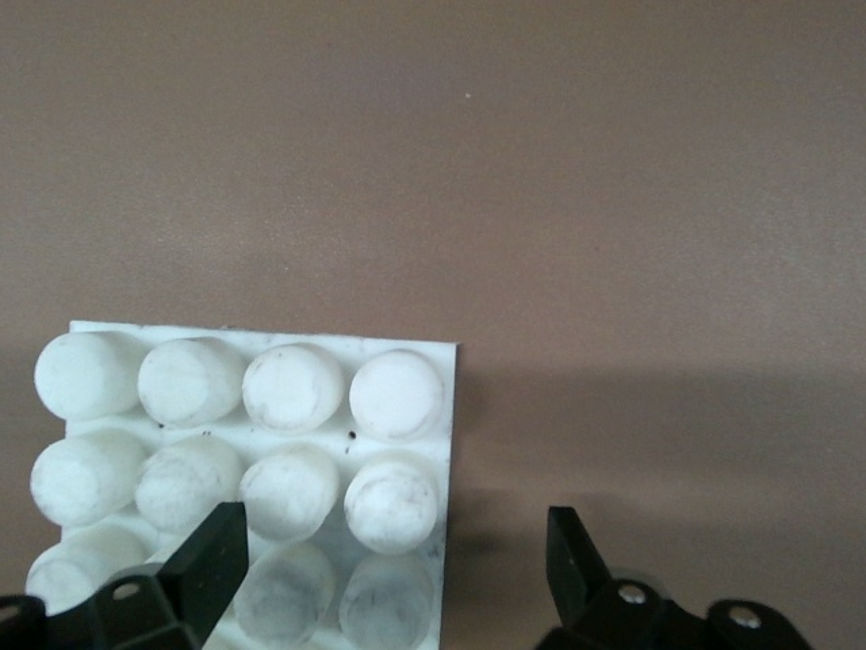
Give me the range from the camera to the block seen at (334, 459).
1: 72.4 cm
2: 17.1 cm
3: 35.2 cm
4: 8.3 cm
2: 17.1 cm
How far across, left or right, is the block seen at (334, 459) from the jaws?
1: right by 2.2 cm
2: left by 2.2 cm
2: left by 2.2 cm
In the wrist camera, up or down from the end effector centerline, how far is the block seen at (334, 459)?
up by 1.6 cm
